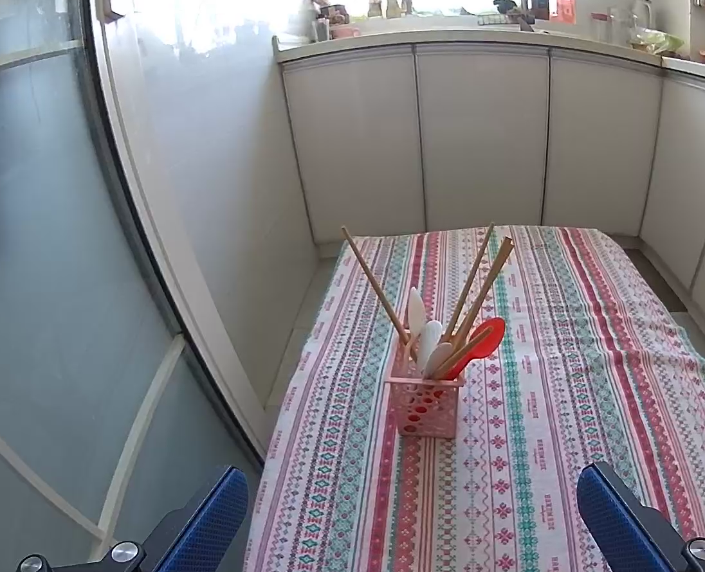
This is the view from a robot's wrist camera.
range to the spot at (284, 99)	116.4cm
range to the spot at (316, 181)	131.8cm
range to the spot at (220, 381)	52.2cm
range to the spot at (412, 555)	31.1cm
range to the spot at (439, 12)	139.9cm
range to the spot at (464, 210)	129.2cm
